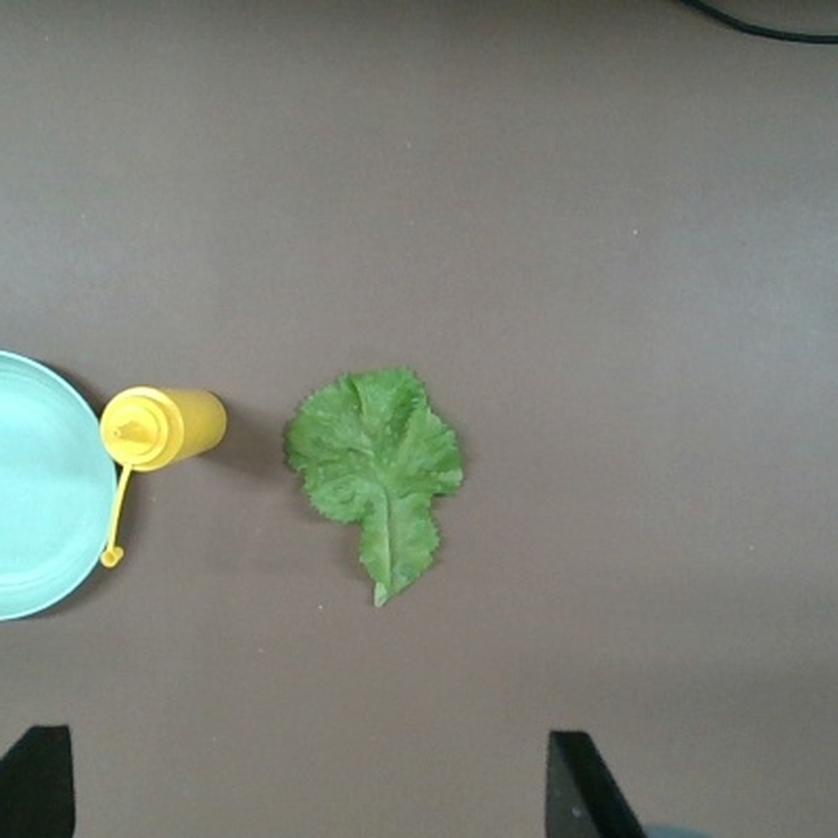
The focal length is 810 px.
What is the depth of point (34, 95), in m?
0.576
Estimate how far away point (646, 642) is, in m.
0.598
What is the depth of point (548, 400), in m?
0.584
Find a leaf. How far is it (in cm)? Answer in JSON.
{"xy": [373, 452], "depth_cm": 58.2}
